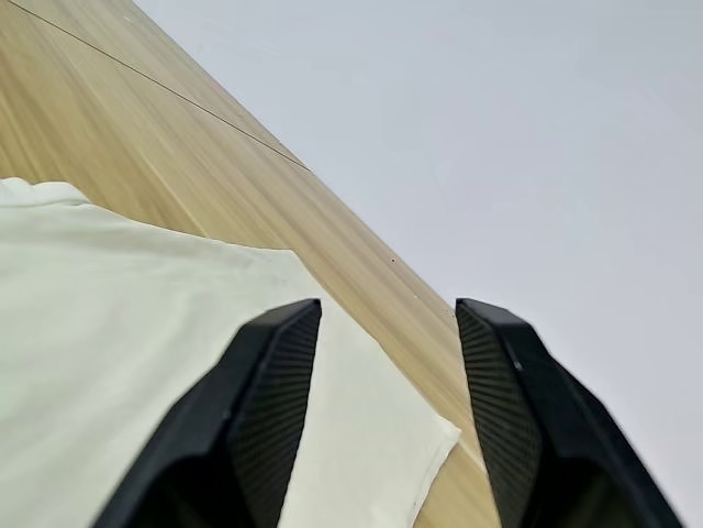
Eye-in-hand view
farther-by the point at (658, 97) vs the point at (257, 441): 43.7 centimetres
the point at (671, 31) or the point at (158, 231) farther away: The point at (671, 31)
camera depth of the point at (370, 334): 38.9 centimetres
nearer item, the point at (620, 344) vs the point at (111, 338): The point at (111, 338)
